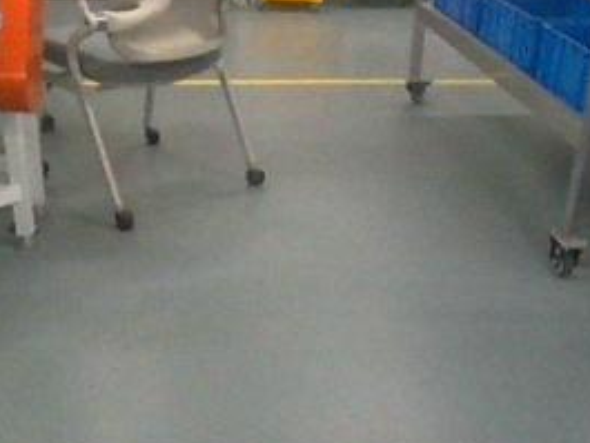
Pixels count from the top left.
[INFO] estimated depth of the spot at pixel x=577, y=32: 8.6 ft
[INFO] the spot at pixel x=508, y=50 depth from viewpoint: 9.1 ft
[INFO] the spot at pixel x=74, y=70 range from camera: 8.1 ft
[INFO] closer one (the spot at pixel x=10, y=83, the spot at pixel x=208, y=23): the spot at pixel x=10, y=83
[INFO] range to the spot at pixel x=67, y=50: 8.1 ft
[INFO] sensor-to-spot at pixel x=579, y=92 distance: 7.7 ft
